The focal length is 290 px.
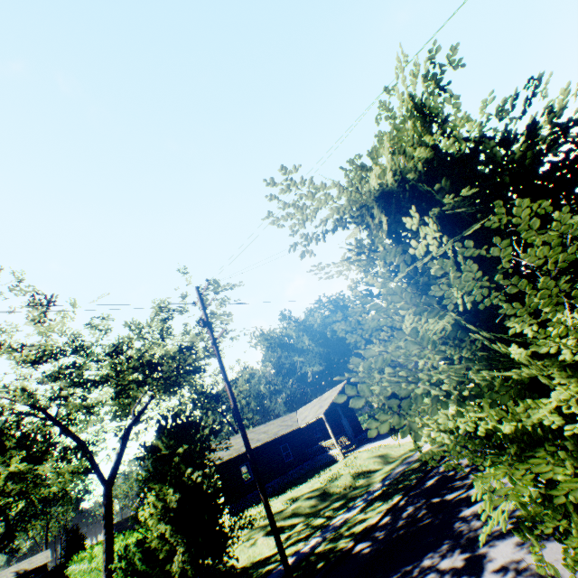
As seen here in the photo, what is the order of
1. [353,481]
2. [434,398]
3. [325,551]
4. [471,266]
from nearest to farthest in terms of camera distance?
[471,266]
[434,398]
[325,551]
[353,481]

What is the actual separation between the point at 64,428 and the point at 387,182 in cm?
1788

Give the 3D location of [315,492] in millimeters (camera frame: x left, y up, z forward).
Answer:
(-1762, -13466, 19109)

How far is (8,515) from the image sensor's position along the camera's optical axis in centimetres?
5675

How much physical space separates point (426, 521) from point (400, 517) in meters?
1.58

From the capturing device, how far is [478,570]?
6.16 meters

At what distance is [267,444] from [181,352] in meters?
20.6

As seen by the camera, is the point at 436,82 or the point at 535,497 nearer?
the point at 535,497

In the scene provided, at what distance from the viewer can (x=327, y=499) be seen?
1752 centimetres

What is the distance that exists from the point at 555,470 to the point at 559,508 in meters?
0.30

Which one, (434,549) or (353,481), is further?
(353,481)

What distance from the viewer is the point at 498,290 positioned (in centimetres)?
246

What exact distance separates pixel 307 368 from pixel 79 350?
233ft

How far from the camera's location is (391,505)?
1195 cm

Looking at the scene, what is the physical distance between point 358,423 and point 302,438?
953cm

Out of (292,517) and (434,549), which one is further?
(292,517)

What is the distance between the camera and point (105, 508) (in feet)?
46.3

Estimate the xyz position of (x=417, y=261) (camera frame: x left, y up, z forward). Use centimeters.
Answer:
(-119, 25, 267)

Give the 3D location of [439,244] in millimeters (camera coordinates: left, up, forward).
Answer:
(-1315, 391, 2527)

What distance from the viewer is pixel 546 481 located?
2.14 metres

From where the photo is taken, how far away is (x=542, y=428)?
2014 millimetres

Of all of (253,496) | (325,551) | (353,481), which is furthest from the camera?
(253,496)

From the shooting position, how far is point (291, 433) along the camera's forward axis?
3228 cm
